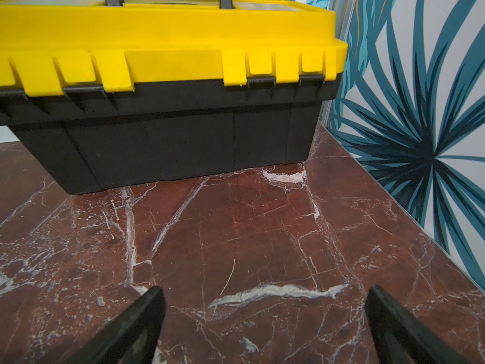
> In this wrist-cam shot, is the yellow-and-black toolbox near [160, 94] on the left or the right side of the fingers? Tell me briefly.
Should be left.
> Along the gripper frame's vertical axis, how far is the yellow-and-black toolbox near [160, 94] from where the gripper points? Tell me briefly.
0.066 m up in the wrist view.
> How far must the jaws travel forward to reach the level of the yellow-and-black toolbox near [160, 94]? Tell me briefly.
Approx. 0.147 m.
